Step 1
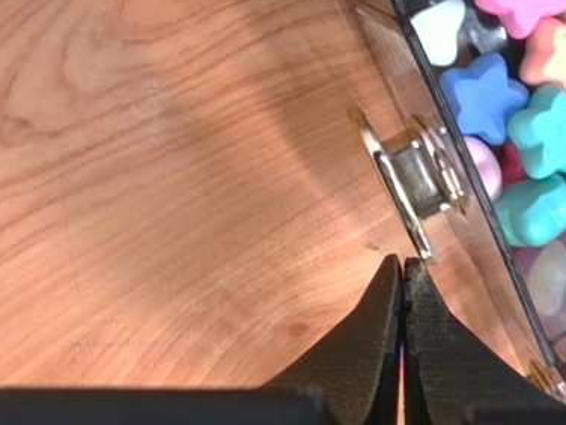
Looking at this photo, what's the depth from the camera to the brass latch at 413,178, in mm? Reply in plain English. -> 140 mm from the camera.
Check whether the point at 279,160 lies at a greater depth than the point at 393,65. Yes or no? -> Yes.
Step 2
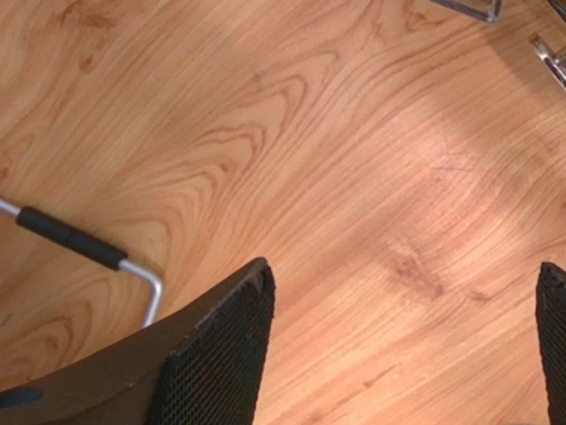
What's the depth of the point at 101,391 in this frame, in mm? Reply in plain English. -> 80 mm from the camera.
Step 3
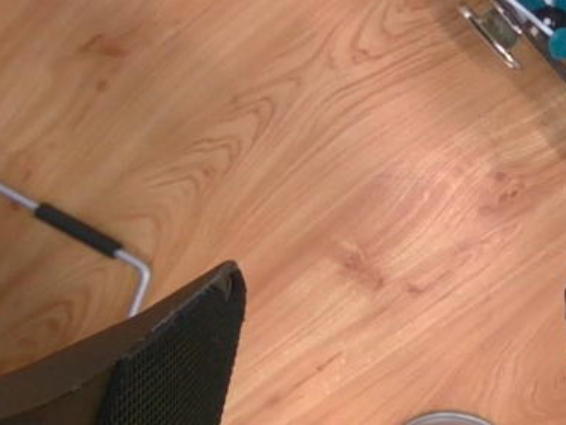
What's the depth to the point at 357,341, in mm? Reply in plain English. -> 371 mm from the camera.
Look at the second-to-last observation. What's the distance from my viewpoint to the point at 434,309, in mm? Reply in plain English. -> Maybe 301 mm.
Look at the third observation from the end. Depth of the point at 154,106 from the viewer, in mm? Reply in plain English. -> Looks like 174 mm.
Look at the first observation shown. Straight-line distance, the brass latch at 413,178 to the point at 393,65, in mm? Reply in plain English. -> roughly 26 mm
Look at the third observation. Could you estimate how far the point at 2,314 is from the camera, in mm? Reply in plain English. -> I'd estimate 449 mm.
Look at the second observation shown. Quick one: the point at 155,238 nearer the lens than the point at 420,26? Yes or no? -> No.
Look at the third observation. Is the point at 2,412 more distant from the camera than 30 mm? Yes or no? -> Yes.
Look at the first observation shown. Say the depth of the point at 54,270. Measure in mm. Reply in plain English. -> That's 189 mm.
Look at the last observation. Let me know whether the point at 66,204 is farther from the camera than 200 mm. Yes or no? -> Yes.
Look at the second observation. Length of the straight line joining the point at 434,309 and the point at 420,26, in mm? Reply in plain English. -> Best guess: 131 mm.
